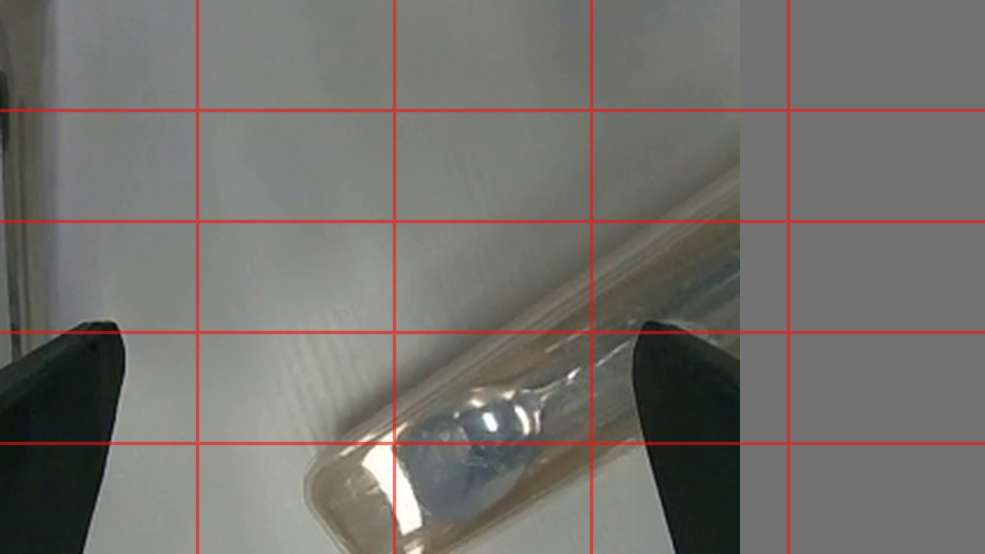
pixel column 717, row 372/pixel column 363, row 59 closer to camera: pixel column 717, row 372
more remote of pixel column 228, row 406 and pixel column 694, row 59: pixel column 228, row 406
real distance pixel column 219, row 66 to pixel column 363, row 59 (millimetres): 49
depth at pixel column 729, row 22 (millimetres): 255
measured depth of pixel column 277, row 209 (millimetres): 302
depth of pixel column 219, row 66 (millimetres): 295
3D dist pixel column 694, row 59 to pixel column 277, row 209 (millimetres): 139
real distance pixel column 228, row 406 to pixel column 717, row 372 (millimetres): 230
